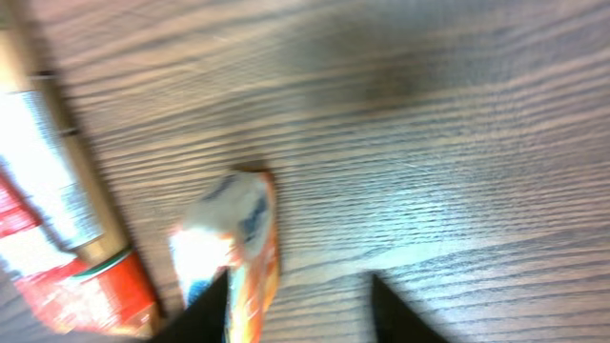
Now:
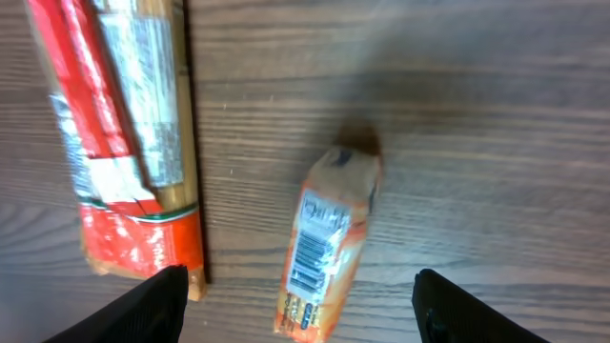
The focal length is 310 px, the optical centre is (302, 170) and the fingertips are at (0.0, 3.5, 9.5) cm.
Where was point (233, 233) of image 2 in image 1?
[171, 267]
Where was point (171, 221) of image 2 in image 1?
[103, 272]
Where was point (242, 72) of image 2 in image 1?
[126, 120]
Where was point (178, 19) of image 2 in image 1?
[46, 84]
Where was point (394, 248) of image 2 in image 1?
[311, 251]
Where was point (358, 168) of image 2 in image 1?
[235, 193]
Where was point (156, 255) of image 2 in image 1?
[100, 307]
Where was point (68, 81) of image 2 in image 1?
out of view
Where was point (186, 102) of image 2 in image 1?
[81, 160]
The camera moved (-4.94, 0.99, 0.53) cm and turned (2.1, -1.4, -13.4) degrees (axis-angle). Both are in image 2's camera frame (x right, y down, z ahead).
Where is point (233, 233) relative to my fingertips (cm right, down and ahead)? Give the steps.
Match in image 1: (171, 267)
Lens distortion: small
Without the rotation = (171, 267) rotated by (-2.1, 1.4, 13.4) degrees = (158, 246)
Shift in x = 158 − 233 = -75 px
Pixels from centre = 158 − 302 = -144 px
Depth = (focal length × move right − pixels from centre × move ahead) ÷ shift = (310 × (-4.94) − (-144) × 0.53) ÷ (-75) = (-1531.4 − (-76.32)) ÷ (-75) = -1455.08 ÷ (-75) = 19.4 cm
Right of the camera = (x − centre x) × depth ÷ focal length = (233 − 302) × 19.4 ÷ 310 = -4.3 cm
Down from the camera = (y − centre y) × depth ÷ focal length = (233 − 170) × 19.4 ÷ 310 = 3.9 cm
From the fingertips = (right, down, depth) − fingertips = (-4.3, 3.9, 19.4) − (0.0, 3.5, 9.5) = (-4.3, 0.4, 9.9) cm
If I closed now, would that point be between the fingertips? no
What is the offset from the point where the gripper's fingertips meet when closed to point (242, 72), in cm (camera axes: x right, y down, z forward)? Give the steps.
Match in image 1: (126, 120)
Lens distortion: small
Without the rotation = (126, 120) rotated by (-2.1, 1.4, 13.4) degrees = (152, 94)
Shift in x = 152 − 242 = -90 px
Pixels from centre = 152 − 302 = -150 px
Depth = (focal length × move right − pixels from centre × move ahead) ÷ shift = (310 × (-4.94) − (-150) × 0.53) ÷ (-90) = (-1531.4 − (-79.5)) ÷ (-90) = -1451.9 ÷ (-90) = 16.1 cm
Right of the camera = (x − centre x) × depth ÷ focal length = (242 − 302) × 16.1 ÷ 310 = -3.1 cm
Down from the camera = (y − centre y) × depth ÷ focal length = (72 − 170) × 16.1 ÷ 310 = -5.1 cm
From the fingertips = (right, down, depth) − fingertips = (-3.1, -5.1, 16.1) − (0.0, 3.5, 9.5) = (-3.1, -8.6, 6.6) cm
If I closed now, would that point be between the fingertips? no
